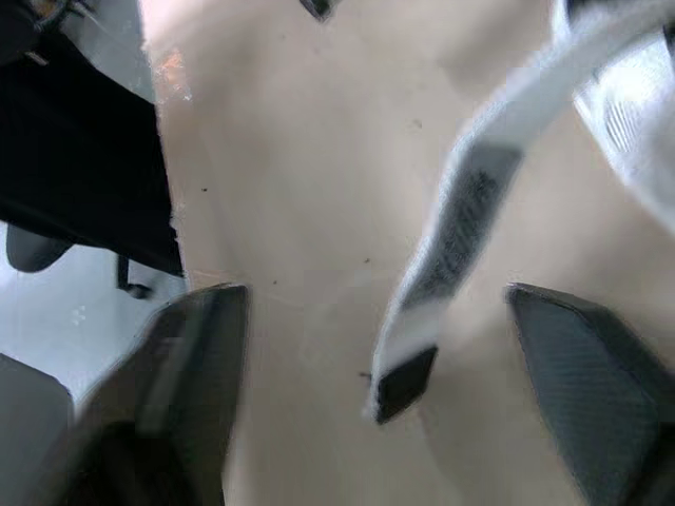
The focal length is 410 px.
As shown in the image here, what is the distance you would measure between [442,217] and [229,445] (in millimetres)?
59

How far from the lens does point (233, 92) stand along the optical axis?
0.669ft

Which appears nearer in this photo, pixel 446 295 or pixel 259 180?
pixel 446 295

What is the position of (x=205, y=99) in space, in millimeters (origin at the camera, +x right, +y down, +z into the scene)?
(-69, -82, 215)

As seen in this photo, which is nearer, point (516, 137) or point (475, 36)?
point (516, 137)

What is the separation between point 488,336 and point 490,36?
0.346 ft

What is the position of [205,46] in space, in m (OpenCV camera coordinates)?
(-0.076, -0.120, 0.234)

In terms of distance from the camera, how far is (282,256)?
0.148 meters

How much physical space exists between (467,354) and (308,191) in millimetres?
86

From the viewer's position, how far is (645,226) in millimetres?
97

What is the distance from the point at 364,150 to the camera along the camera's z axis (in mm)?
151

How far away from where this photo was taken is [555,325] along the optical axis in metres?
0.079

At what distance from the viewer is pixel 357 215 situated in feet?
0.462

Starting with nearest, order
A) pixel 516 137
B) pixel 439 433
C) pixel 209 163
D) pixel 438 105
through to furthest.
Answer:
pixel 516 137
pixel 439 433
pixel 438 105
pixel 209 163

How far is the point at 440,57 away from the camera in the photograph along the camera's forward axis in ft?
0.489

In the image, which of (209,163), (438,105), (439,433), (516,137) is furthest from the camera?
(209,163)

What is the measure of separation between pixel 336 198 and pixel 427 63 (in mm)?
61

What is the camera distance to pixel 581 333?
0.233 feet

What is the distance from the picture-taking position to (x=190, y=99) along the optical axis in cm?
22.3

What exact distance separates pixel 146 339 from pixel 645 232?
110 millimetres

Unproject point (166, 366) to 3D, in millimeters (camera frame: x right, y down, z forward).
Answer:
(-25, 16, 60)

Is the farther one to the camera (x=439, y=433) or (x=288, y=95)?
(x=288, y=95)

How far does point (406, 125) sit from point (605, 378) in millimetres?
106
